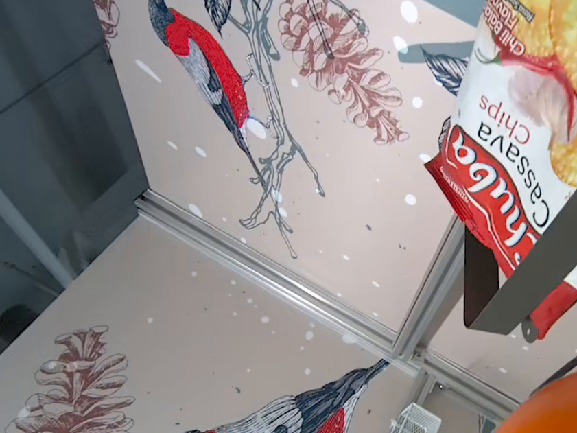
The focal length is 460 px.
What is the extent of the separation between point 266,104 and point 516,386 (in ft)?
1.825

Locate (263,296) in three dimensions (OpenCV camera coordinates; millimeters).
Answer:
(-37, 135, 869)

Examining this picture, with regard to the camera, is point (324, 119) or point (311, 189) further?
point (311, 189)

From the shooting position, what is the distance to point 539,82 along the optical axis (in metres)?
0.253

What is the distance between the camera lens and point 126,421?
76.6 cm

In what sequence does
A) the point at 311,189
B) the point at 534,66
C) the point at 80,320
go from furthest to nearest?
the point at 80,320 → the point at 311,189 → the point at 534,66

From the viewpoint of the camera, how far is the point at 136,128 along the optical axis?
841 millimetres

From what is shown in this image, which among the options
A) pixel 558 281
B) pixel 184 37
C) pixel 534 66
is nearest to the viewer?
pixel 534 66

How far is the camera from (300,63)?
0.546 m

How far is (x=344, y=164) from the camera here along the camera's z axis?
1.979 feet

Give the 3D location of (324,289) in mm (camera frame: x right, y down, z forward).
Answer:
(67, 121, 830)

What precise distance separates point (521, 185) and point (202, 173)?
591mm

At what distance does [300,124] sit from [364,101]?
108 mm

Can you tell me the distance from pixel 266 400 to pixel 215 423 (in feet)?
0.263

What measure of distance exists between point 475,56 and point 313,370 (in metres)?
0.614

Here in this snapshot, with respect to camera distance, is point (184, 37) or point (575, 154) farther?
point (184, 37)

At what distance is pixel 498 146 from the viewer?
0.306 meters

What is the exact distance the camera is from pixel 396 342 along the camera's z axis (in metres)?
0.742

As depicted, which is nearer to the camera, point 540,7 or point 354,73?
point 540,7

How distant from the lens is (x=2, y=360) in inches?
32.33

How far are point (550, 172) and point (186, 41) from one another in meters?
0.488

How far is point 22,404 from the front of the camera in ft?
2.577

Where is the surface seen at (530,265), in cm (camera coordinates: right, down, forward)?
(15.5, 2.8, 27.1)
